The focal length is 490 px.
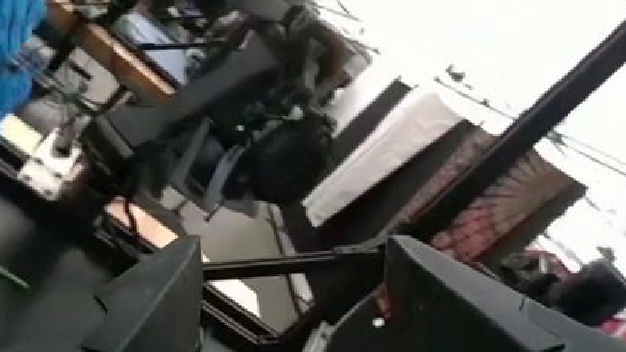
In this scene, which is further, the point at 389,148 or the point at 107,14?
the point at 389,148

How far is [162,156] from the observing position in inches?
23.55

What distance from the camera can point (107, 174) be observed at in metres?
0.561

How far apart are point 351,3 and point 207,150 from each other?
11.390 feet

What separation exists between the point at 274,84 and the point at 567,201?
7.887 ft

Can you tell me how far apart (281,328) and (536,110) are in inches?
19.28

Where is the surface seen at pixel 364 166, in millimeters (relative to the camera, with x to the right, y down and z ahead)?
(390, -73, 3936)

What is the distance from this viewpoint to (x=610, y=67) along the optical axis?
0.662 metres

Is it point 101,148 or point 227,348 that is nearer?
point 101,148

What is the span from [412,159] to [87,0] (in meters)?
2.719

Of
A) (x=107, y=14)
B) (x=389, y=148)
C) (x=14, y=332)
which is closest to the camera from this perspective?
(x=14, y=332)

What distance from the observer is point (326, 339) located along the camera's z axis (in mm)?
725

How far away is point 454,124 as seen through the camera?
371.8 centimetres

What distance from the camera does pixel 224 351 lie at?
2.189 feet

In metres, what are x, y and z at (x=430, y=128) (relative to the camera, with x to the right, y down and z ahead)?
(0.862, -0.354, 3.816)

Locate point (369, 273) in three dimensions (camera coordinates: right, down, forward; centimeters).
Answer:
(7.8, 13.8, 71.6)

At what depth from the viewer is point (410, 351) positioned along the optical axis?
0.307 feet

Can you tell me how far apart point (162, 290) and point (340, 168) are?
400.2cm

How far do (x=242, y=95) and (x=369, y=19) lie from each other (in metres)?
4.696

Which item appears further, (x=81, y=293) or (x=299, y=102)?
(x=299, y=102)

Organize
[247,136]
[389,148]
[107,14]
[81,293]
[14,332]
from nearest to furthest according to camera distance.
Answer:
[14,332] < [81,293] < [107,14] < [247,136] < [389,148]

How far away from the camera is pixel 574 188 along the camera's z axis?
2.654 metres

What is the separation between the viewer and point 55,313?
469 mm
